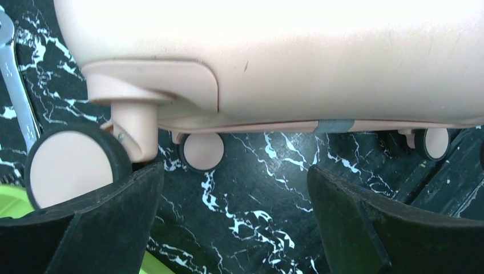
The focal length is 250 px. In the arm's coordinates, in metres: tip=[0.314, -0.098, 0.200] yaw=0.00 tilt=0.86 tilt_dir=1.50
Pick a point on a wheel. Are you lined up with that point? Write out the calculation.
Wheel: pixel (200, 148)
Where the gripper would land if lowered straight down: (223, 150)
Error right in the image ≈ -0.030 m
Error up in the image ≈ 0.003 m
Image right, in the arm's axes = (cos(yaw), sin(yaw)) = (cos(0.00), sin(0.00)) = (1.000, 0.000)
Image up, in the arm's axes = (-sin(yaw), cos(yaw)) = (0.000, 1.000)
Move = error right × image right + error up × image up = -0.030 × (1.000, 0.000) + 0.003 × (0.000, 1.000) = (-0.030, 0.003) m
New position = tip + move = (0.314, -0.098) + (-0.030, 0.003) = (0.284, -0.095) m
Length of the move = √((-0.030)² + 0.003²) = 0.030 m
Lined up (within 0.02 m)? 0.030 ≥ 0.02, so no
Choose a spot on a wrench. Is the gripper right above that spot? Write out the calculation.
Wrench: pixel (17, 92)
Where the gripper would land if lowered straight down: (223, 150)
Error right in the image ≈ -0.258 m
Error up in the image ≈ 0.071 m
Image right, in the arm's axes = (cos(yaw), sin(yaw)) = (cos(0.00), sin(0.00)) = (1.000, 0.000)
Image up, in the arm's axes = (-sin(yaw), cos(yaw)) = (0.000, 1.000)
Move = error right × image right + error up × image up = -0.258 × (1.000, 0.000) + 0.071 × (0.000, 1.000) = (-0.258, 0.071) m
New position = tip + move = (0.314, -0.098) + (-0.258, 0.071) = (0.056, -0.027) m
Length of the move = √((-0.258)² + 0.071²) = 0.268 m
Lined up (within 0.02 m)? 0.268 ≥ 0.02, so no
